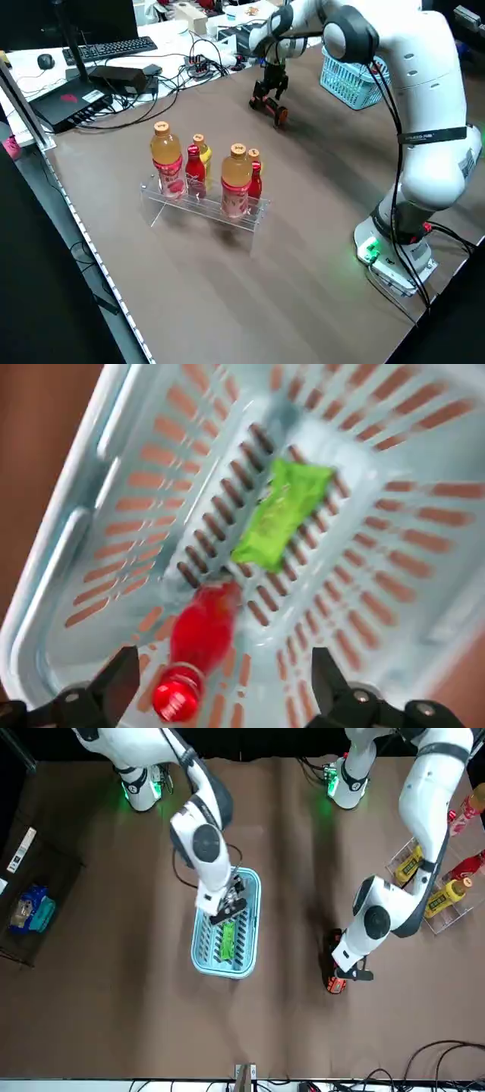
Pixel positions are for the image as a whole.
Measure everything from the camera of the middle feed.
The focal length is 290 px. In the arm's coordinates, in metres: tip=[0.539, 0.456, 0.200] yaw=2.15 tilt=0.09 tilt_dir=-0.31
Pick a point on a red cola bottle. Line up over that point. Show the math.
Red cola bottle: at (197, 631)
Where the gripper would land: (247, 566)
Offset right in the picture ≈ -0.028 m
Offset up in the picture ≈ -0.016 m
Picture right, in the arm's axes = (cos(yaw), sin(yaw)) = (cos(2.15), sin(2.15)) = (-0.547, 0.837)
Picture up, in the arm's axes = (-sin(yaw), cos(yaw)) = (-0.837, -0.547)
Move = offset right * picture right + offset up * picture up = -0.028 * (-0.547, 0.837) + (-0.016) * (-0.837, -0.547) = (0.029, -0.015) m
Goal = tip + move = (0.539, 0.456) + (0.029, -0.015) = (0.568, 0.441) m
Distance to move = sqrt(0.029^2 + (-0.015)^2) = 0.033 m
Lined up before moving (within 0.02 m)? 0.033 >= 0.02, so no
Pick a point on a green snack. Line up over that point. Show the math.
Green snack: at (282, 511)
Where the gripper would land: (247, 566)
Offset right in the picture ≈ 0.037 m
Offset up in the picture ≈ 0.064 m
Picture right, in the arm's axes = (cos(yaw), sin(yaw)) = (cos(2.15), sin(2.15)) = (-0.547, 0.837)
Picture up, in the arm's axes = (-sin(yaw), cos(yaw)) = (-0.837, -0.547)
Move = offset right * picture right + offset up * picture up = 0.037 * (-0.547, 0.837) + 0.064 * (-0.837, -0.547) = (-0.074, -0.004) m
Goal = tip + move = (0.539, 0.456) + (-0.074, -0.004) = (0.465, 0.452) m
Distance to move = sqrt((-0.074)^2 + (-0.004)^2) = 0.074 m
Lined up before moving (within 0.02 m)? 0.074 >= 0.02, so no
